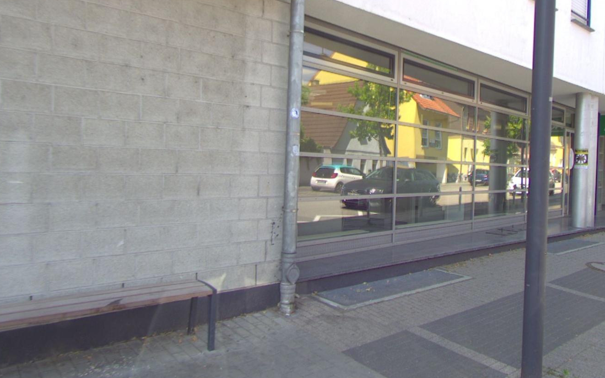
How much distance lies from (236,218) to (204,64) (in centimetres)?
132

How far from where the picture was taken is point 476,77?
8200mm

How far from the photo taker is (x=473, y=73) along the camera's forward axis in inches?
320

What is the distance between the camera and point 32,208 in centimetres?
318

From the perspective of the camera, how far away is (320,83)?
27.2 ft

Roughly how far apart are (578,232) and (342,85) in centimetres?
563

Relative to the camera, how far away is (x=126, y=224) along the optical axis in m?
3.58

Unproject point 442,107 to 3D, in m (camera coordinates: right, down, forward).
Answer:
(2.77, -1.55, 8.86)

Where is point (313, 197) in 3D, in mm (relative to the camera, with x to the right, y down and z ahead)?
(139, 102, 5574)

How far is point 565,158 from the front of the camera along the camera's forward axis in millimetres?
11629

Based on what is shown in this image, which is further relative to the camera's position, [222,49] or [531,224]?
[531,224]

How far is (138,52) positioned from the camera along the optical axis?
11.6 ft

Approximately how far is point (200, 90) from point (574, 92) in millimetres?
9312

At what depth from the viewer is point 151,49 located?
3591mm

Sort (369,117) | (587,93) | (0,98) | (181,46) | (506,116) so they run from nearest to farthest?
1. (0,98)
2. (181,46)
3. (369,117)
4. (587,93)
5. (506,116)

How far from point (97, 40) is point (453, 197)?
7.02 metres

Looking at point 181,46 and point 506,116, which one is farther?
point 506,116

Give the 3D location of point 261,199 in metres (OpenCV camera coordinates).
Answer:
(-0.38, 0.09, 4.30)

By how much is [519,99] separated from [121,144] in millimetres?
10403

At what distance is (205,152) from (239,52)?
92 centimetres

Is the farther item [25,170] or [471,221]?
[471,221]

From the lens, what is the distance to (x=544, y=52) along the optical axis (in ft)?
10.0

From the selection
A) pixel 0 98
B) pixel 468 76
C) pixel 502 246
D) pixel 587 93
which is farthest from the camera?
pixel 587 93
